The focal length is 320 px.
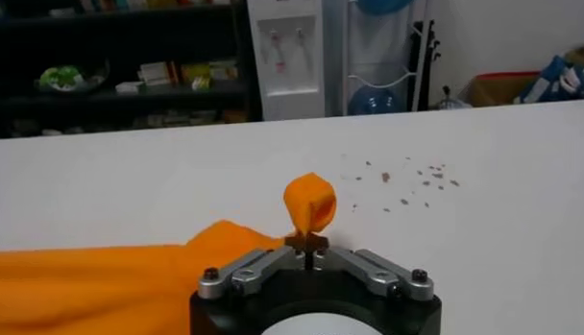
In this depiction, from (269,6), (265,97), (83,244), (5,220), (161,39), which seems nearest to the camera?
(83,244)

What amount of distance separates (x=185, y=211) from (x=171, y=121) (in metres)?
1.633

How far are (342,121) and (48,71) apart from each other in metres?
1.782

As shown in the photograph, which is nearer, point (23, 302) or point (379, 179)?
point (23, 302)

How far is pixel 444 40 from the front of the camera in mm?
1637

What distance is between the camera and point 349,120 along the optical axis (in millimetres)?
460

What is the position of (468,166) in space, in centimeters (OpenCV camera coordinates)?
(19.5, -0.1, 34.8)

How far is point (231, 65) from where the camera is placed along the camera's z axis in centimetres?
164.7

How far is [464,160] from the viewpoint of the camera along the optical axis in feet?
1.170

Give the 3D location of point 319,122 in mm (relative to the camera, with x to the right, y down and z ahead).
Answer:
(40, -66, 462)

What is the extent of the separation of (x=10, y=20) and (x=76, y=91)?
0.394 m

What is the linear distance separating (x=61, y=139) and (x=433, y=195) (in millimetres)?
544

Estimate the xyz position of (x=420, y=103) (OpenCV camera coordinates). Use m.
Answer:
(0.666, -0.334, 1.630)

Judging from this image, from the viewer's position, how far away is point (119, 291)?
23.9 centimetres

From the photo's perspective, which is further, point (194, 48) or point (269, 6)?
point (194, 48)

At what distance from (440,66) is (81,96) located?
1915 millimetres

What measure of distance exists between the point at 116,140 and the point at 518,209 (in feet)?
1.690

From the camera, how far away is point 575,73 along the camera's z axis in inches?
55.85

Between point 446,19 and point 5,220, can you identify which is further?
point 446,19

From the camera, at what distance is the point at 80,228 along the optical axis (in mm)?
319

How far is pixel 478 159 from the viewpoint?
356 millimetres

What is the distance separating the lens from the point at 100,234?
31.0 cm

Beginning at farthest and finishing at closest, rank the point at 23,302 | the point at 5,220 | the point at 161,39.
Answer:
the point at 161,39 > the point at 5,220 > the point at 23,302
